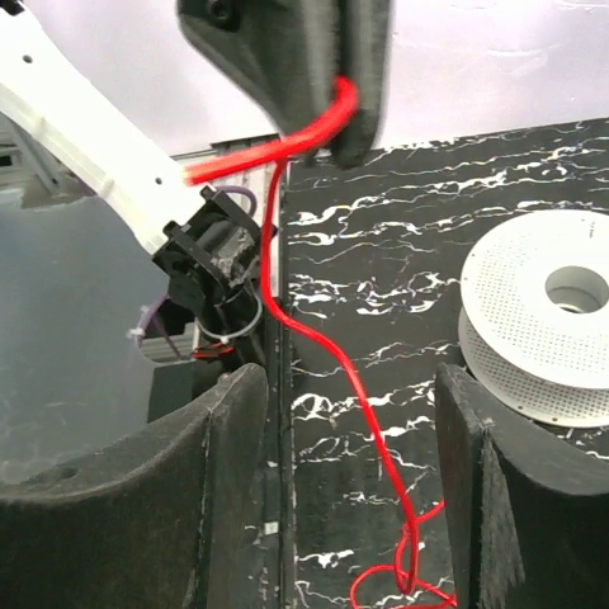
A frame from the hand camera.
### How far is the white disc near (556, 405) displaced sideways from the gripper fingers?
16.6 cm right

### fingertips—the white spool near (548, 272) distance?
about 37.9 cm

### How far away does the white disc near (556, 405) sit from the point where this was shot?
about 47.6 cm

